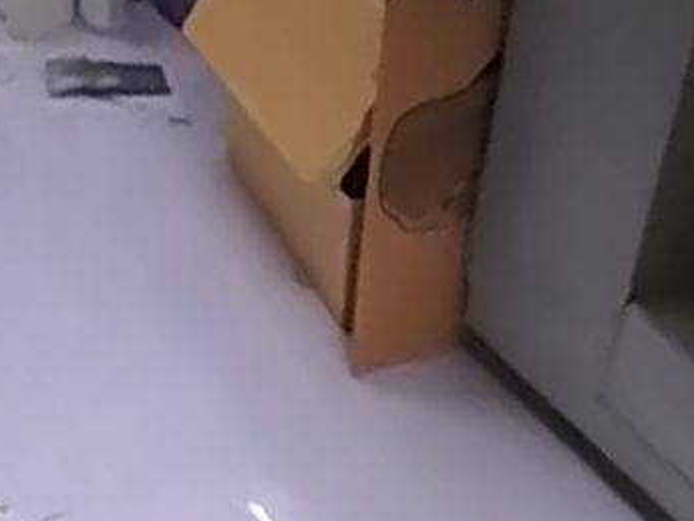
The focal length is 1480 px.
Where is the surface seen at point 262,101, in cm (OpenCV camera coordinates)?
(-4.4, -8.2, 77.9)

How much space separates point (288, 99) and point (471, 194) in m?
0.158

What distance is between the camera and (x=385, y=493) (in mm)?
610

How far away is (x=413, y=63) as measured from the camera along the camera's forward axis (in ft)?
2.016

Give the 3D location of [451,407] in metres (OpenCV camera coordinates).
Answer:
(0.046, 0.065, 0.666)

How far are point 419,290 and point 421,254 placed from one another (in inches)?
0.70

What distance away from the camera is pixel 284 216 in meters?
0.744

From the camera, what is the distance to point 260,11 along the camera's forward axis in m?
0.771

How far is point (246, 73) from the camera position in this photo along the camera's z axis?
0.776 m

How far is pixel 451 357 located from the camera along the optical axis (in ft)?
2.243

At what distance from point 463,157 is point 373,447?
5.09 inches

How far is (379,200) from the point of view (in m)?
0.642

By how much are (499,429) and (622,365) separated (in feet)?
0.272

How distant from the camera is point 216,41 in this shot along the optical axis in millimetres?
775

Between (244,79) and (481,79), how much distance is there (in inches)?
7.23

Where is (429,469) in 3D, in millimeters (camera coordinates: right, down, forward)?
(35, 89, 631)

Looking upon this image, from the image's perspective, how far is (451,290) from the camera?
674 millimetres

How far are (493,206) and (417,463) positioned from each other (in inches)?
4.58
